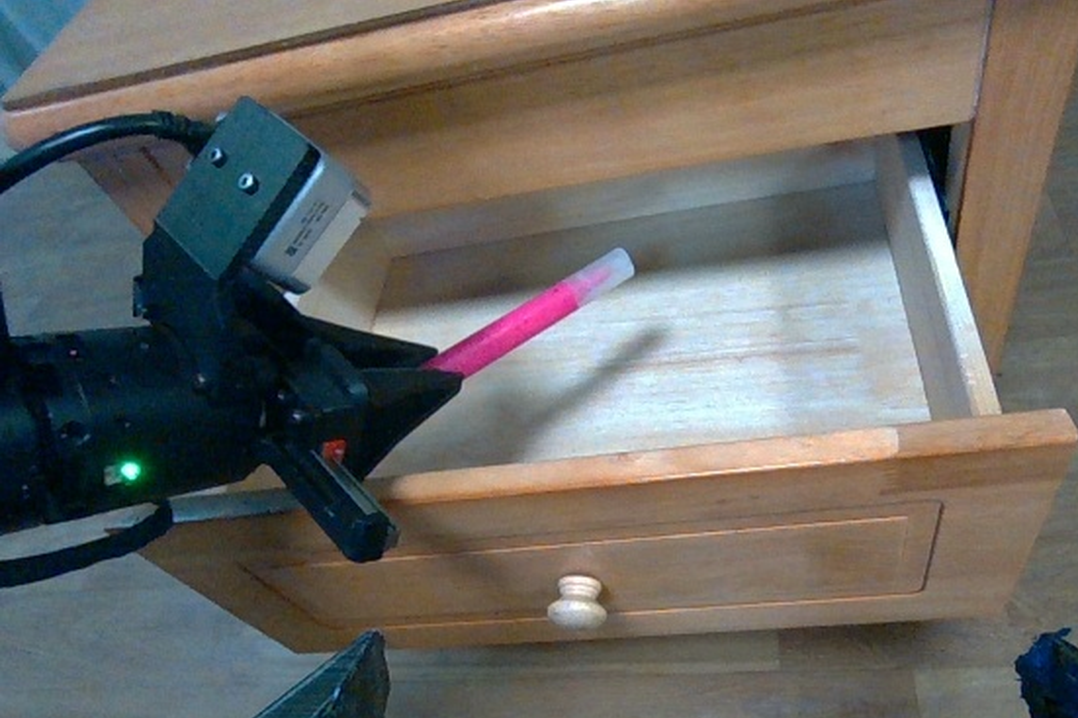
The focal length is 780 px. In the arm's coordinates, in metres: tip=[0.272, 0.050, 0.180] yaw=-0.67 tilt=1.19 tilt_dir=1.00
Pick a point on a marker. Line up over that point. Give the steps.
Marker: pixel (539, 317)
Where the gripper would land: below the picture
Offset right in the picture ≈ -0.086 m
Offset up in the picture ≈ 0.238 m
Picture right, in the arm's axes = (cos(yaw), sin(yaw)) = (cos(-0.67), sin(-0.67)) = (0.784, -0.621)
Picture up, in the arm's axes = (-sin(yaw), cos(yaw)) = (0.621, 0.784)
Move = offset right × picture right + offset up × picture up = -0.086 × (0.784, -0.621) + 0.238 × (0.621, 0.784) = (0.080, 0.240) m
New position = tip + move = (0.272, 0.050) + (0.080, 0.240) = (0.352, 0.290) m
Distance to move = √(0.080² + 0.240²) = 0.253 m
Lined up already (within 0.02 m)? 0.253 ≥ 0.02, so no
